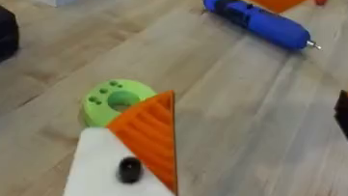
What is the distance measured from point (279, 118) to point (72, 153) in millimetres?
261

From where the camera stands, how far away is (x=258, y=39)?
2.020 feet

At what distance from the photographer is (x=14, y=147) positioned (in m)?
0.35

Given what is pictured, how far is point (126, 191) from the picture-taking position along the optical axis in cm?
12.9

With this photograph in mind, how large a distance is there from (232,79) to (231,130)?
10.8cm

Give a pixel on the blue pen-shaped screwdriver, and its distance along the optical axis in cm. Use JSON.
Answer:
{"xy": [259, 21], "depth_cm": 59.7}

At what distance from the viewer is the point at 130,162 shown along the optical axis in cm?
13.7

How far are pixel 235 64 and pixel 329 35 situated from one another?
0.833ft

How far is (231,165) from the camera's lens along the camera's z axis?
37.8 cm

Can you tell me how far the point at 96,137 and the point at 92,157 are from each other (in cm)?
1.3

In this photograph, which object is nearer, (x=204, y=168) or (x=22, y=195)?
(x=22, y=195)

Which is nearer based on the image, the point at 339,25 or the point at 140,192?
the point at 140,192

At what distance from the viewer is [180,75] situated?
1.624 ft

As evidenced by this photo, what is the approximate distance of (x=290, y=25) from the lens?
1.890 ft

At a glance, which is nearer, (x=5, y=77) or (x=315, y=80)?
(x=5, y=77)

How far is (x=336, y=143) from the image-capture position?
1.419 ft

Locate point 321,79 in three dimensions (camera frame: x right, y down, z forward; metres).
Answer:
(0.228, -0.028, 0.542)

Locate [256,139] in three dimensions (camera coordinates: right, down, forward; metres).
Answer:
(0.098, 0.049, 0.417)
